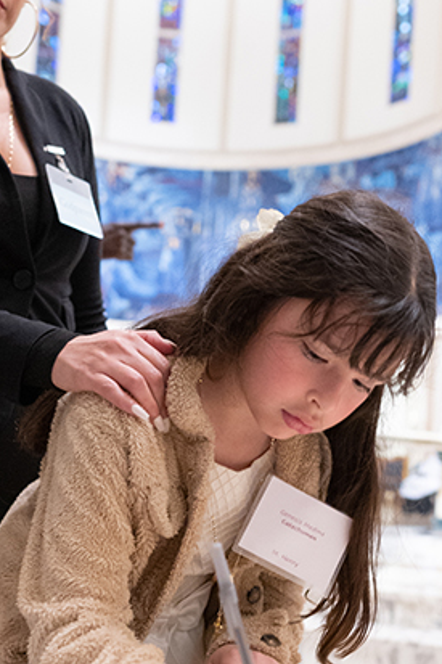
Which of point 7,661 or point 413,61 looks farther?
point 413,61

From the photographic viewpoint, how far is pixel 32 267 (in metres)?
1.32

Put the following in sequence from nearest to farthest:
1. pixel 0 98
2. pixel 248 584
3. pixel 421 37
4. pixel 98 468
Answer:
pixel 98 468 < pixel 248 584 < pixel 0 98 < pixel 421 37

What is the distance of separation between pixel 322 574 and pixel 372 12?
10.1m

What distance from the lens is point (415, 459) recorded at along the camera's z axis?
229 inches

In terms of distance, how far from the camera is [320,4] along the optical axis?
10606 millimetres

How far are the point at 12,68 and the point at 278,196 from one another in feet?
30.6

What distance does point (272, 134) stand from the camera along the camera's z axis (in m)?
10.7

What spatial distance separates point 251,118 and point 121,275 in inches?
90.7

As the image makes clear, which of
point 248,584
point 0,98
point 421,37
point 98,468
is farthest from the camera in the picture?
point 421,37

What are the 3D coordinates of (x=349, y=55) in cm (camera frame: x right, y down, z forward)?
(138, -297, 1038)

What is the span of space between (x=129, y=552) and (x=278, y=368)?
9.5 inches

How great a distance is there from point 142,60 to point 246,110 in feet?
4.26

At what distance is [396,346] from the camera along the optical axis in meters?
0.96

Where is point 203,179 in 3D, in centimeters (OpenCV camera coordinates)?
(-20, -174, 1085)

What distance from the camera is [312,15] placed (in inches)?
417

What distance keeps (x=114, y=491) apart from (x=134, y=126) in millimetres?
10180

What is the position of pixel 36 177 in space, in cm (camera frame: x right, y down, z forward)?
(-27, -23, 139)

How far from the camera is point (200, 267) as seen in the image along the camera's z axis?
1176 millimetres

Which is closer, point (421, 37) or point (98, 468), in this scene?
point (98, 468)

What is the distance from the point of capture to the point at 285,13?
10.9 metres

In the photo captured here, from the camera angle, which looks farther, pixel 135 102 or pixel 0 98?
pixel 135 102

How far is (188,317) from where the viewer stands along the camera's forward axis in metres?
1.10
